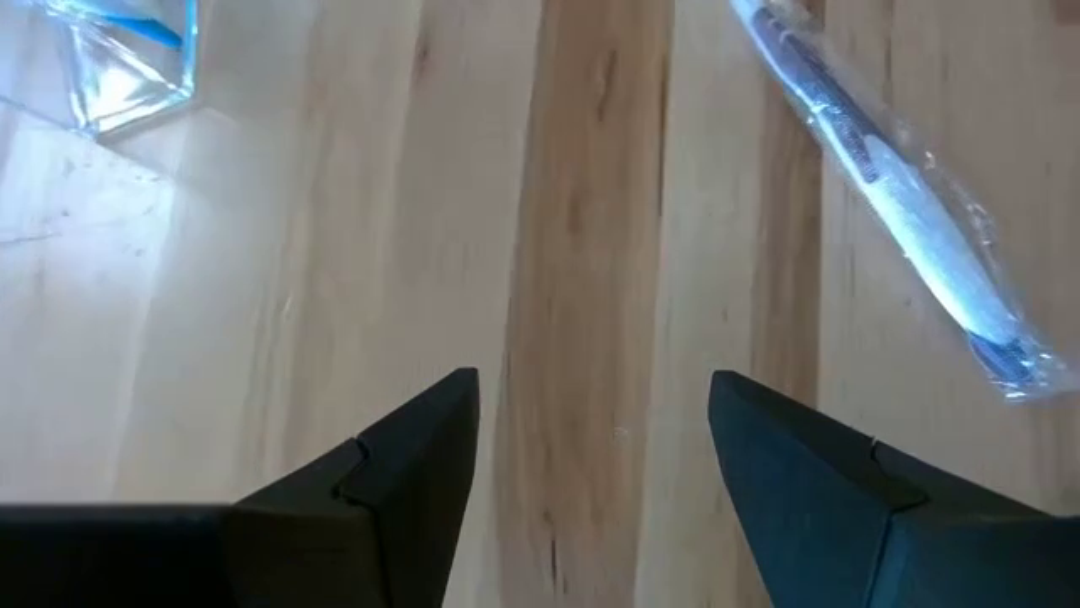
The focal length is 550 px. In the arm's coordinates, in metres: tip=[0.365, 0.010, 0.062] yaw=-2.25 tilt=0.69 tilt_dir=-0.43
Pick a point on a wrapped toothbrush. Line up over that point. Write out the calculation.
Wrapped toothbrush: at (895, 203)
Spot straight below the gripper: (613, 427)
Error right in the image ≈ 0.077 m
Error up in the image ≈ 0.053 m
Image right, in the arm's axes = (cos(yaw), sin(yaw)) = (cos(-2.25), sin(-2.25)) = (-0.628, -0.778)
Image up, in the arm's axes = (-sin(yaw), cos(yaw)) = (0.778, -0.628)
Move = error right * image right + error up * image up = 0.077 * (-0.628, -0.778) + 0.053 * (0.778, -0.628) = (-0.007, -0.093) m
Goal = tip + move = (0.365, 0.010) + (-0.007, -0.093) = (0.358, -0.083) m
Distance to move = sqrt((-0.007)^2 + (-0.093)^2) = 0.093 m
Already lined up (within 0.02 m)? 0.093 >= 0.02, so no
